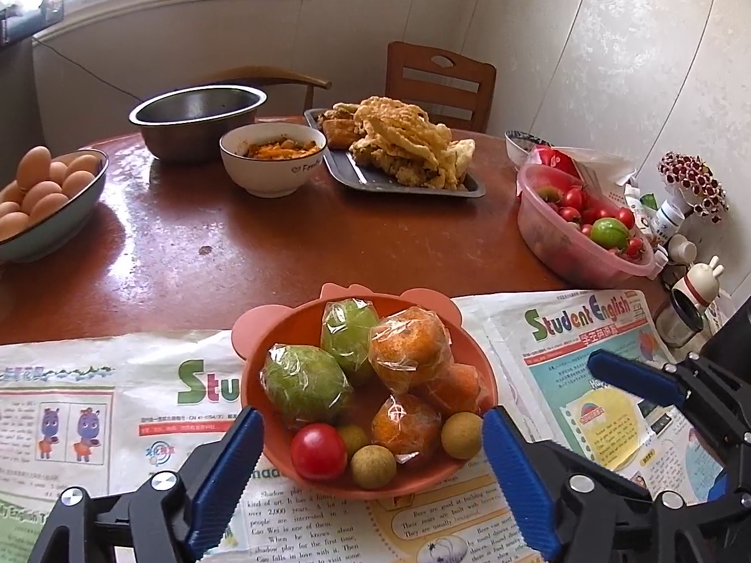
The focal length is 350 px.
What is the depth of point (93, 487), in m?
0.138
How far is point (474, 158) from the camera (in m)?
0.529
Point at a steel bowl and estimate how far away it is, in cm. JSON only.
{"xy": [180, 126], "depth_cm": 29.4}
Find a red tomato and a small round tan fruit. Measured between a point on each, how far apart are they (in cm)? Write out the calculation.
Red tomato: pixel (316, 448), depth ≈ 15.5 cm
Small round tan fruit: pixel (372, 465), depth ≈ 16.2 cm
Difference across the image ≈ 2.9 cm
Depth difference = 16.2 - 15.5 = 0.7 cm
Distance = √(difference across the image² + depth difference²) = √(2.9² + 0.7²) = 3.0 cm
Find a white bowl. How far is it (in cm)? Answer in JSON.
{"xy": [269, 179], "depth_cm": 30.3}
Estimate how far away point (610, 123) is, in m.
0.649
